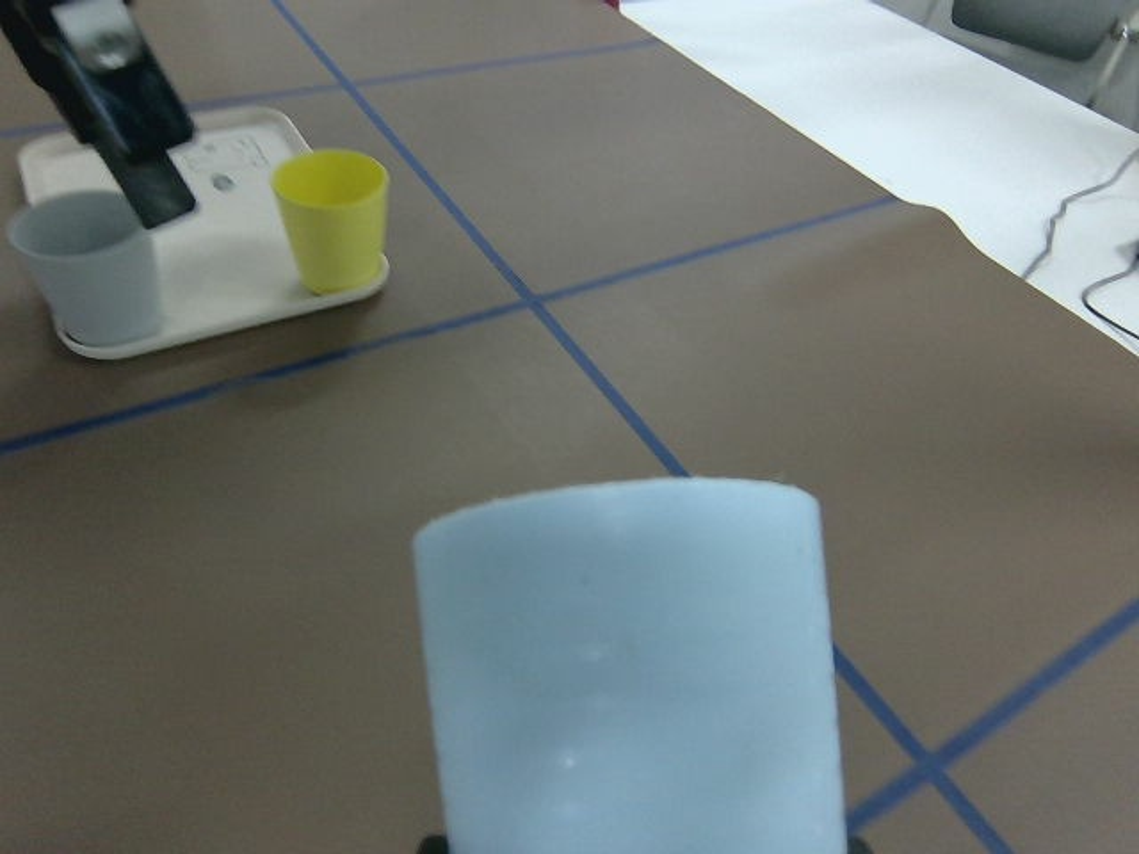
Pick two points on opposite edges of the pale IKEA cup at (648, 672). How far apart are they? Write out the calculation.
Physical size ≈ 6.5 cm
Edges: (430, 687), (831, 661)
Size in the image = √((831 - 430)² + (687 - 661)²) = 402 px
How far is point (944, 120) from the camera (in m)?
1.185
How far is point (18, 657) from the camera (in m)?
0.389
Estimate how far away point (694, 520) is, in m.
0.117
